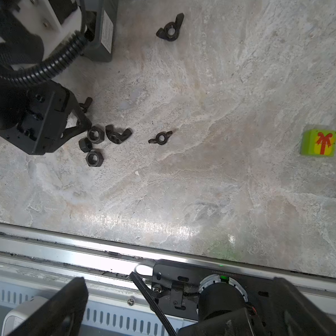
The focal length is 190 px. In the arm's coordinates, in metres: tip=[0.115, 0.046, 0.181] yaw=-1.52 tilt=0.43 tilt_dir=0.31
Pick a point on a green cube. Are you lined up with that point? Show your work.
Green cube: at (320, 143)
Going straight down, the gripper lands at: (194, 208)
Offset right in the image ≈ 0.152 m
Offset up in the image ≈ 0.083 m
Image right, in the arm's axes = (cos(yaw), sin(yaw)) = (cos(-1.52), sin(-1.52)) = (0.051, -0.999)
Image up, in the arm's axes = (-sin(yaw), cos(yaw)) = (0.999, 0.051)
Move = offset right × image right + offset up × image up = 0.152 × (0.051, -0.999) + 0.083 × (0.999, 0.051) = (0.091, -0.148) m
New position = tip + move = (0.115, 0.046) + (0.091, -0.148) = (0.206, -0.102) m
Length of the move = √(0.091² + (-0.148)²) = 0.174 m
Lined up (within 0.02 m)? 0.174 ≥ 0.02, so no
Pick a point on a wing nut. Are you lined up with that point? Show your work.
Wing nut: at (170, 29)
Going straight down, the gripper lands at: (194, 208)
Offset right in the image ≈ -0.034 m
Offset up in the image ≈ 0.232 m
Image right, in the arm's axes = (cos(yaw), sin(yaw)) = (cos(-1.52), sin(-1.52)) = (0.051, -0.999)
Image up, in the arm's axes = (-sin(yaw), cos(yaw)) = (0.999, 0.051)
Move = offset right × image right + offset up × image up = -0.034 × (0.051, -0.999) + 0.232 × (0.999, 0.051) = (0.230, 0.046) m
New position = tip + move = (0.115, 0.046) + (0.230, 0.046) = (0.345, 0.092) m
Length of the move = √(0.230² + 0.046²) = 0.235 m
Lined up (within 0.02 m)? 0.235 ≥ 0.02, so no
